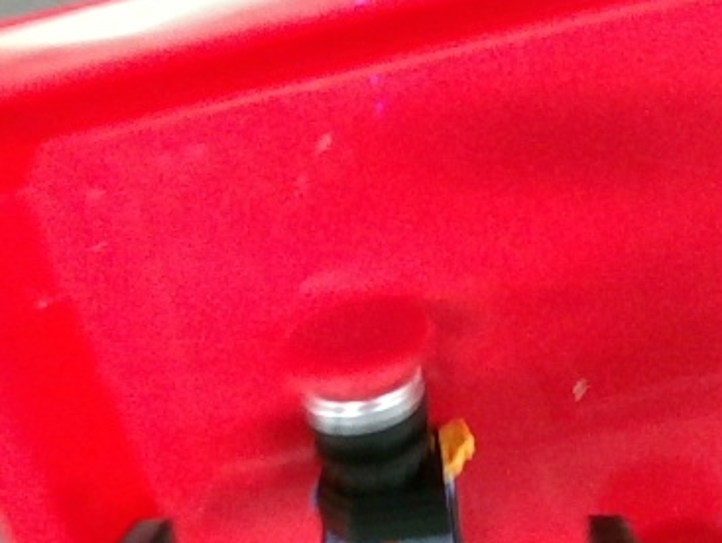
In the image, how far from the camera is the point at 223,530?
221 millimetres

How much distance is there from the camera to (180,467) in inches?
8.45

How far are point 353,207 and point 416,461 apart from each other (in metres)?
0.064

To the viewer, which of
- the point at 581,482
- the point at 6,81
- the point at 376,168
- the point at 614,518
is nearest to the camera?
the point at 614,518

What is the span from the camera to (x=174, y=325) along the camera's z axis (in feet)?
0.659

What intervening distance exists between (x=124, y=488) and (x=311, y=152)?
106 mm

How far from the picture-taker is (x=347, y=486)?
0.610 ft

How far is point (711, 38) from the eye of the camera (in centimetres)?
17.1

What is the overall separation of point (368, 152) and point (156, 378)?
0.271 feet

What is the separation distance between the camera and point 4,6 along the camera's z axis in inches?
7.06

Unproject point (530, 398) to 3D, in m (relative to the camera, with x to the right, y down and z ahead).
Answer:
(0.046, 0.034, 0.203)

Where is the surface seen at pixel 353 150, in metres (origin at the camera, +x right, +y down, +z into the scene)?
(-0.002, -0.029, 0.184)

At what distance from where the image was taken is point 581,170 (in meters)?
0.182

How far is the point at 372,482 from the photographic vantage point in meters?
0.184

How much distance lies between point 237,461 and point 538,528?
8.8 cm

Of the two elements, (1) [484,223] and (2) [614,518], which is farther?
(1) [484,223]

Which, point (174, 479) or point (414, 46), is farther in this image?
point (174, 479)

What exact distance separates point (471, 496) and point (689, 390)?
2.67 inches

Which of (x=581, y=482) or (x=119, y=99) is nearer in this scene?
(x=119, y=99)

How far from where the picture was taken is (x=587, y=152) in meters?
0.181

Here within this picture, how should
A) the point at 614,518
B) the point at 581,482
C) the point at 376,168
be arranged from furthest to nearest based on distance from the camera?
the point at 581,482, the point at 376,168, the point at 614,518

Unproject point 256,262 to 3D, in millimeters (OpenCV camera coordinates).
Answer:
(-26, -2, 194)
